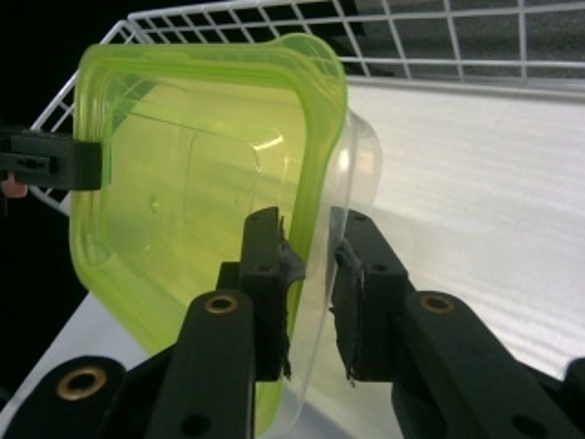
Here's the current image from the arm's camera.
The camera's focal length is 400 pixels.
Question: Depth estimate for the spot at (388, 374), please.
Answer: about 0.079 meters

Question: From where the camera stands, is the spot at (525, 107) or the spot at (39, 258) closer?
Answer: the spot at (525, 107)

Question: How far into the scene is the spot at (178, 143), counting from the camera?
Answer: about 0.176 meters

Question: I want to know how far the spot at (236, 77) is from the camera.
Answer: about 0.131 meters

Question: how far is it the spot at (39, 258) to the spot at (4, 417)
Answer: about 0.697 meters

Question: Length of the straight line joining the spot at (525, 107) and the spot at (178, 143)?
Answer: about 0.151 meters

